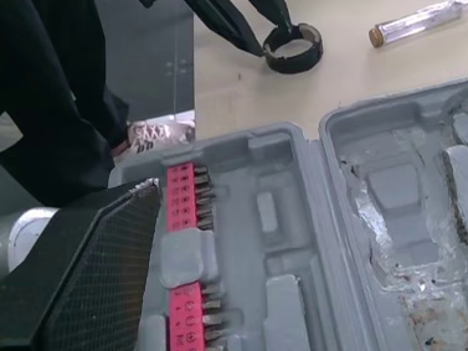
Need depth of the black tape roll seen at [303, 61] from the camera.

The depth of the black tape roll seen at [303, 61] is 34 centimeters.

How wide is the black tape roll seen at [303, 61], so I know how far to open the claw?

The width of the black tape roll seen at [303, 61] is 4 centimeters.

